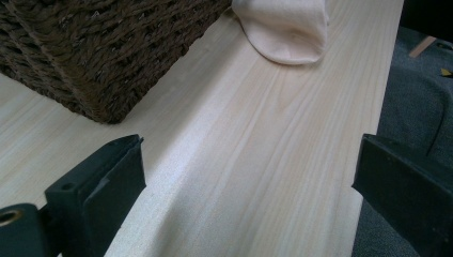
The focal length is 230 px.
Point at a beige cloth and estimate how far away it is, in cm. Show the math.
Location: (283, 24)
Edges: (245, 32), (326, 32)
Size in the image = 326 - 245 = 81 px
Physical size ~ 7.0 cm
Distance from the camera = focal length * physical size / size in the image = 230 * 7.0 / 81 = 19.9 cm
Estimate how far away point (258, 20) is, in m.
0.210
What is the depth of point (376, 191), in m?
0.073
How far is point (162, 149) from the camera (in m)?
0.149
